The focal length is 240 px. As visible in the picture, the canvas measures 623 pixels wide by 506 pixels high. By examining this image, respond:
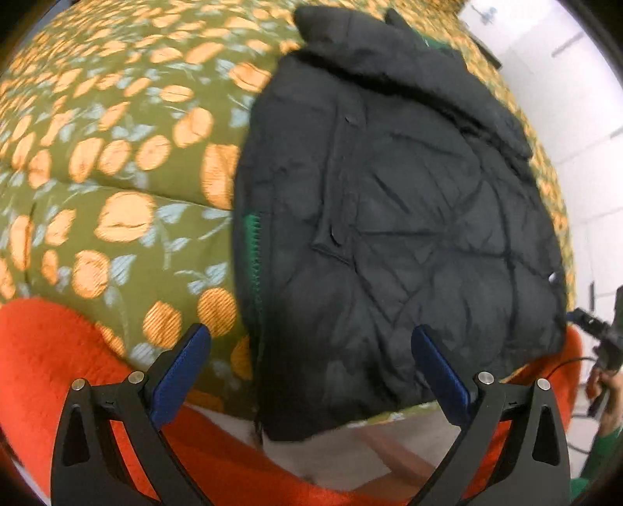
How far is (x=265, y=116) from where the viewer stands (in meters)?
0.16

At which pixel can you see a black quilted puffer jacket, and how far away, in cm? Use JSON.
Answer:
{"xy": [397, 218], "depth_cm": 15.9}

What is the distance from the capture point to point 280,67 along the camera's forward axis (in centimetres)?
17.8

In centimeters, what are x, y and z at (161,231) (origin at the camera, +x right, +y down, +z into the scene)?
(-9.6, -1.7, 13.5)

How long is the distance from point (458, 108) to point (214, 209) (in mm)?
314

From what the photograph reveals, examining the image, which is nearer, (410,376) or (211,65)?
(410,376)

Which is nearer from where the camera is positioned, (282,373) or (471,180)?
(282,373)

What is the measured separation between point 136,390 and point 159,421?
13mm

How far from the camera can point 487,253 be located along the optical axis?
6.46 inches

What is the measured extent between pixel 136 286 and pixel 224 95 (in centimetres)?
16.8

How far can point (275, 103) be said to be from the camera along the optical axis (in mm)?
160

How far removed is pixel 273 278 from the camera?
121mm

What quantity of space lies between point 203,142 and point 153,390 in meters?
0.16

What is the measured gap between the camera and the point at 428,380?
83 mm

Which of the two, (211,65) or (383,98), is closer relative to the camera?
(211,65)

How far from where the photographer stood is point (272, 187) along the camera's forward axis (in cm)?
13.9

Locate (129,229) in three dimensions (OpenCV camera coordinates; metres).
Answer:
(-0.121, -0.019, 0.128)

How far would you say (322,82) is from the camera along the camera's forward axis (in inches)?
7.11

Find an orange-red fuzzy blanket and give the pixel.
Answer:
(47, 350)
